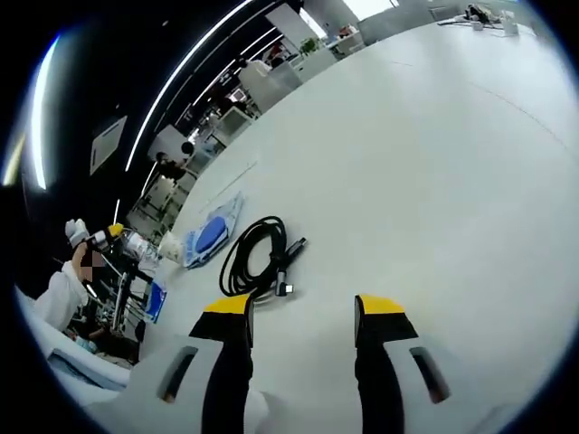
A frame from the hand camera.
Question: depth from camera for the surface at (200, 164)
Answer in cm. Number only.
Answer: 280.1

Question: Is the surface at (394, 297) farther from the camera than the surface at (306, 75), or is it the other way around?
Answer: surface at (306, 75)

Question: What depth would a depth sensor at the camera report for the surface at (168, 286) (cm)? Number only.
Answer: 44.8

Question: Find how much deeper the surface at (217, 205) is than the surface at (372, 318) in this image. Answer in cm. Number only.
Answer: 41.2

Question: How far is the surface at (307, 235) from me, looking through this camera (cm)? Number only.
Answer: 20.5

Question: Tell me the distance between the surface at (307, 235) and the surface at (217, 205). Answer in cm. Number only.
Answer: 36.4

